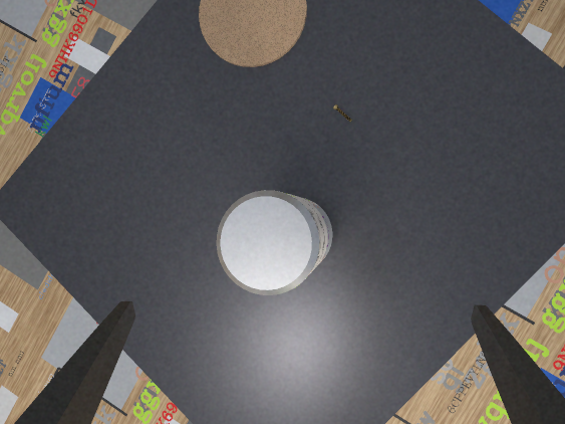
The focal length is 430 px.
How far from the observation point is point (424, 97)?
367mm

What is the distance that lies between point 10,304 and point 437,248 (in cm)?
41.3

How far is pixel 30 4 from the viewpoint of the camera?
0.440 m

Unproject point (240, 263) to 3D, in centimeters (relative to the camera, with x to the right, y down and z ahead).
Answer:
(-2.6, 3.2, 27.1)

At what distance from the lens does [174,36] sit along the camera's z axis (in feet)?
1.348

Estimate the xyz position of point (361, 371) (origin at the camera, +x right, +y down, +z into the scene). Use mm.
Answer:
(70, 139, 376)

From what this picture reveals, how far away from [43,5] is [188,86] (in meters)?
0.175

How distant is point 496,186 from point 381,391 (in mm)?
201

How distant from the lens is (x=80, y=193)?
42.8 cm

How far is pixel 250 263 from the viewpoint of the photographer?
0.884 ft

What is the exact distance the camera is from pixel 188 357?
15.99 inches

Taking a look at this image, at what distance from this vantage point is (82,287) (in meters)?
0.427

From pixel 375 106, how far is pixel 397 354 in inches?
8.52

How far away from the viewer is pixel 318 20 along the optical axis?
38.5 centimetres
